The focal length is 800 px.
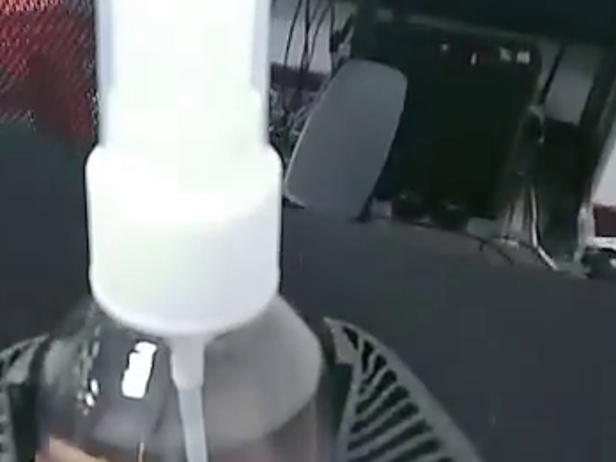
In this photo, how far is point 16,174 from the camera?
35.9 cm

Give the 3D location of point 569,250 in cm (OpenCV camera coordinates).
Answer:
(49.0, 3.6, 158.6)

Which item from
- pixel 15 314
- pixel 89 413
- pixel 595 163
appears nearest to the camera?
pixel 89 413

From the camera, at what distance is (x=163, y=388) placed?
0.104 m

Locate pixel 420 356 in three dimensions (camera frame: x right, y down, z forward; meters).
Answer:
(0.041, 0.046, 0.302)

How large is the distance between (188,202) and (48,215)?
0.262m

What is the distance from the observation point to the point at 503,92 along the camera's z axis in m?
1.553

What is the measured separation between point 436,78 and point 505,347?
1.326 m

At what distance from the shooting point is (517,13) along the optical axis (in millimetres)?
1592

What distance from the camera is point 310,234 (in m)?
0.352

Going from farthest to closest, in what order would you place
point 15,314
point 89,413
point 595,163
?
point 595,163, point 15,314, point 89,413

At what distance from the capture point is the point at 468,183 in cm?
167.0

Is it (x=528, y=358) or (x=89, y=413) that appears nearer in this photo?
(x=89, y=413)

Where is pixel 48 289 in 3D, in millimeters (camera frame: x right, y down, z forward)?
(-100, 23, 302)

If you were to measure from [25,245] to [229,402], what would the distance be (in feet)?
0.787

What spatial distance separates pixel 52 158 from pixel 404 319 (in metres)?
0.181

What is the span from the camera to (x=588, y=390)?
299mm

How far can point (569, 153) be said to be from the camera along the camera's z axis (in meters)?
1.730

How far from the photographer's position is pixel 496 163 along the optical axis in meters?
1.628

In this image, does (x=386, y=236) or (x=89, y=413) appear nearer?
(x=89, y=413)

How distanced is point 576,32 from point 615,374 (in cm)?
140.1

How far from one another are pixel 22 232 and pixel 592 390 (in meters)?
0.228
